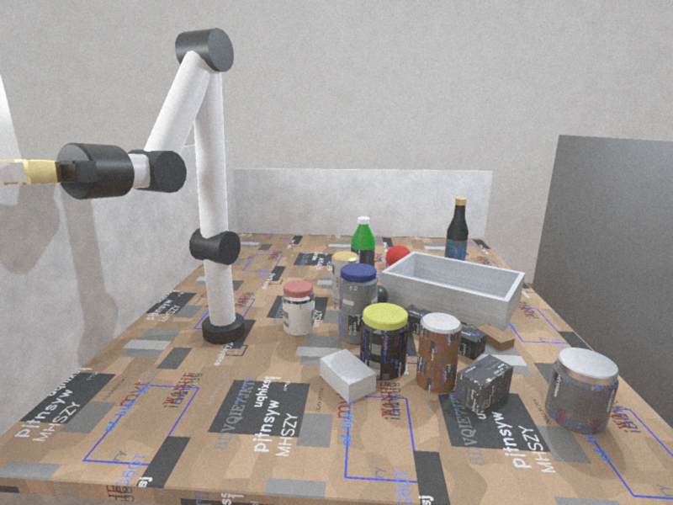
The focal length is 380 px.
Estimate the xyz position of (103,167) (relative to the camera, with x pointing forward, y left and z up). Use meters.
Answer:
(0.503, 0.304, 0.112)

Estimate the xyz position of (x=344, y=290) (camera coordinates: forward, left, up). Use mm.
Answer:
(754, -16, -75)

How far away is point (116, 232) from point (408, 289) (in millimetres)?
661

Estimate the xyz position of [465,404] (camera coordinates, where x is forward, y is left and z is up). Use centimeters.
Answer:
(61.4, -20.6, -24.2)

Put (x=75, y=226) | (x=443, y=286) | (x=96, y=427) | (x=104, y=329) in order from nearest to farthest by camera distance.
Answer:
(x=96, y=427)
(x=75, y=226)
(x=104, y=329)
(x=443, y=286)

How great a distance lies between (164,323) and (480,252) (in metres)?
1.034

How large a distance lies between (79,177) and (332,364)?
0.458 meters

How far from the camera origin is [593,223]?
1176 mm

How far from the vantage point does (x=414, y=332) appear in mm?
828

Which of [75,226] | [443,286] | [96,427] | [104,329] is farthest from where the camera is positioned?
[443,286]

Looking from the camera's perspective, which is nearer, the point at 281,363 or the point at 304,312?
the point at 281,363

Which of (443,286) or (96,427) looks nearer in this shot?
(96,427)

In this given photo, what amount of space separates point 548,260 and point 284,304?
1.124 m

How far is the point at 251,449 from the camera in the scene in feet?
1.753

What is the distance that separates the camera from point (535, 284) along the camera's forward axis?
5.112ft

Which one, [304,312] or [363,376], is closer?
[363,376]

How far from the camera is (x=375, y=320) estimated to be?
0.648m

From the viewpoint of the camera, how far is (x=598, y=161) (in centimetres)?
115.8

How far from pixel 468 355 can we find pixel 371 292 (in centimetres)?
22.2

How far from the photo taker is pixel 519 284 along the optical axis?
2.985 ft

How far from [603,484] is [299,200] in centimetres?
125.1

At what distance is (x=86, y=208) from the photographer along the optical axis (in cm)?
71.4

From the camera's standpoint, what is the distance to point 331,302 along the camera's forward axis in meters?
0.972
